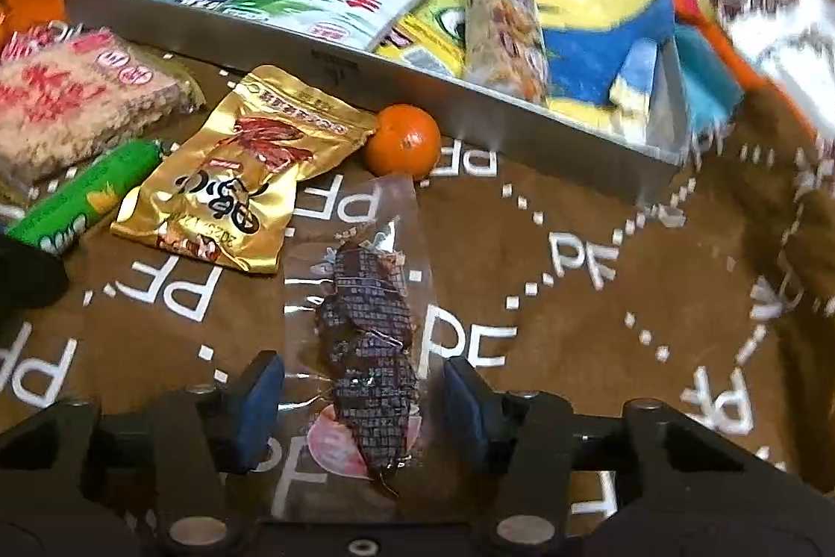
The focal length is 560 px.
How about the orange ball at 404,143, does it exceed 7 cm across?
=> no
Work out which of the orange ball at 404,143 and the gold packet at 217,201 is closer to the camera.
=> The gold packet is closest.
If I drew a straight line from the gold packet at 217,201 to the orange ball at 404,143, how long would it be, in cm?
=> Around 7.9 cm, point to point.
